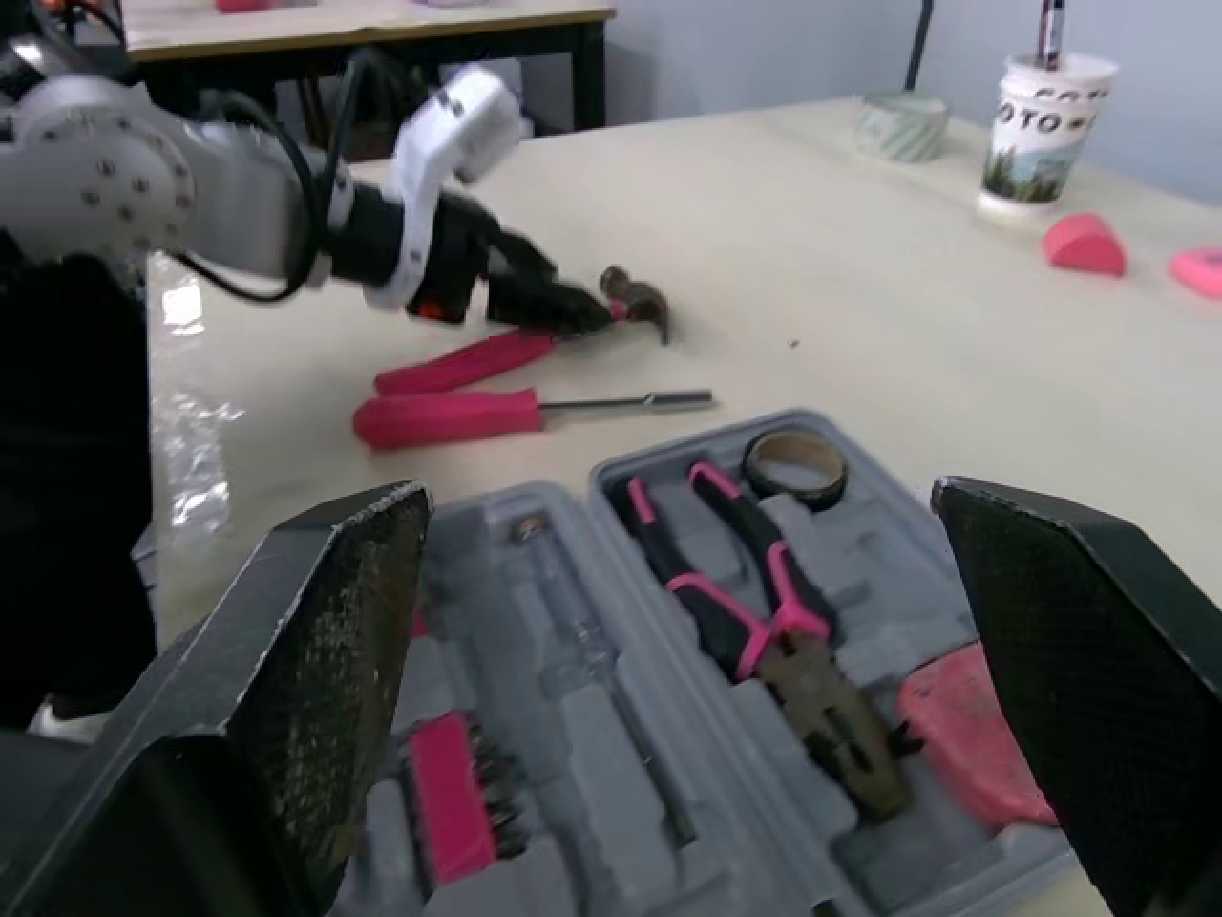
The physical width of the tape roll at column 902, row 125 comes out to 7.8 cm.
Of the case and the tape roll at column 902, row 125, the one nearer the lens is the case.
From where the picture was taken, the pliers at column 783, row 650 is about 25.0 cm away.
